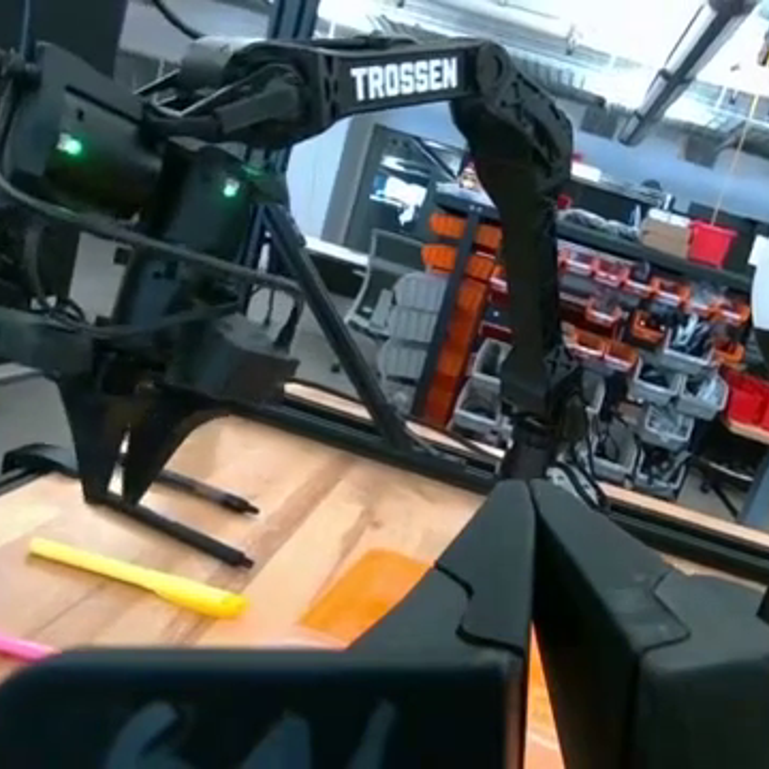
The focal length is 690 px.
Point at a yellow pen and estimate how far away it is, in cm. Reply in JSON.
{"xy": [214, 601], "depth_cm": 41.6}
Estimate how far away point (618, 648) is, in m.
0.062
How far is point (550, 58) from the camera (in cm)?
476.4
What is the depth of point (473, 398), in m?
2.807
